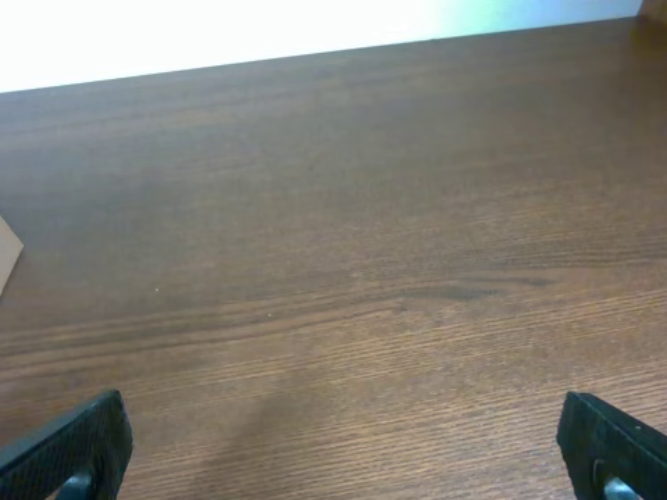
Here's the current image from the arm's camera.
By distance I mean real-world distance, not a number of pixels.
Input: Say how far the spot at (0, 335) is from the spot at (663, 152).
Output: 53.1 centimetres.
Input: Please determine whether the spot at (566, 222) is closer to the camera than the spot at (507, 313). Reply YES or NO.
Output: NO.
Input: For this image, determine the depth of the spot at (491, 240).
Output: 32.1 centimetres.
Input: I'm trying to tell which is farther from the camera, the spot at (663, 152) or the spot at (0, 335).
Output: The spot at (663, 152).
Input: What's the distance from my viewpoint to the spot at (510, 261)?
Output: 30.6 centimetres.
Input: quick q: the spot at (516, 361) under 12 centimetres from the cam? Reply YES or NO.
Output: NO.
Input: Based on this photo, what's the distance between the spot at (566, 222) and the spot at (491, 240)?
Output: 6.2 centimetres.
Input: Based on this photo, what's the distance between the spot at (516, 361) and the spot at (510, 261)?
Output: 7.9 centimetres.
